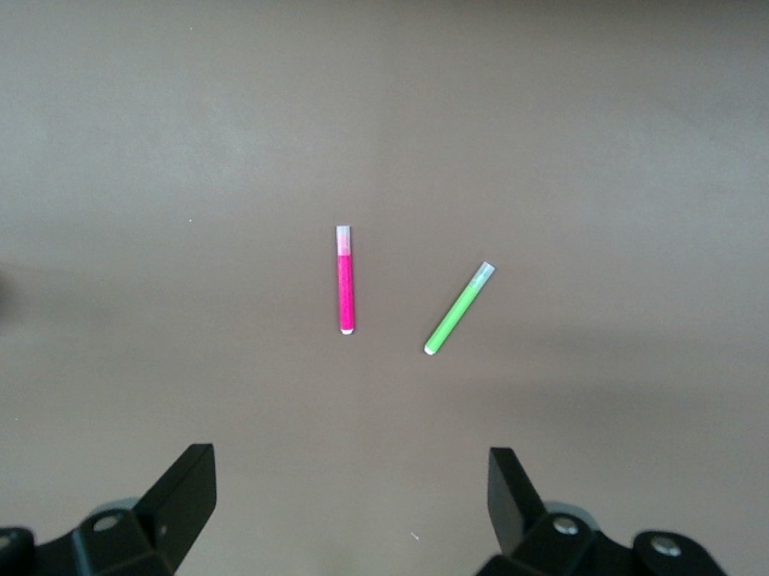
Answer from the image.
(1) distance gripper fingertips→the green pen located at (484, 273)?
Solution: Around 42.5 cm
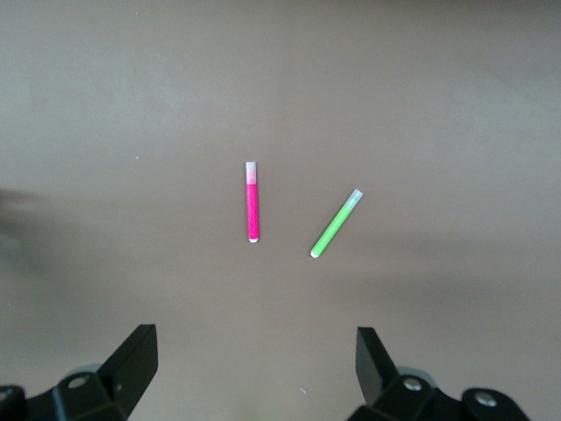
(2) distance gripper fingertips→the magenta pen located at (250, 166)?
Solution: Around 40.9 cm
